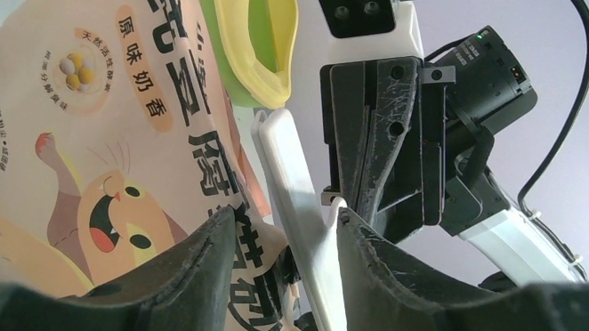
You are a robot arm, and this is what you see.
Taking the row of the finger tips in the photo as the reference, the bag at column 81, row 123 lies above it.
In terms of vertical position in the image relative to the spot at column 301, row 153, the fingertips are further down.
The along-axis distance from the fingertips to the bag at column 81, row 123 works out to 0.040 meters.
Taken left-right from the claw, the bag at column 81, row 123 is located 0.089 meters left.
